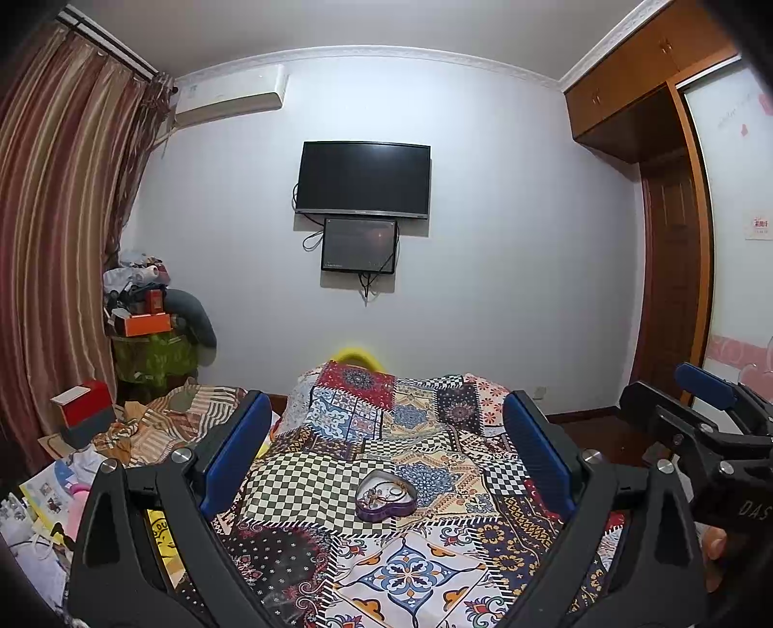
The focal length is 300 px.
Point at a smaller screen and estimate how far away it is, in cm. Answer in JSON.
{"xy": [359, 245], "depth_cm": 154.6}
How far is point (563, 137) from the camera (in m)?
1.55
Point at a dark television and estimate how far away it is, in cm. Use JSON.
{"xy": [364, 179], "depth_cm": 150.3}
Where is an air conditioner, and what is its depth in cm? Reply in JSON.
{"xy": [227, 99], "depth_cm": 134.6}
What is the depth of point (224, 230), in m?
1.58
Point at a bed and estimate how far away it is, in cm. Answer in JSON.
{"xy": [300, 488], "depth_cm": 41.8}
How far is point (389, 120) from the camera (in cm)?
152.8
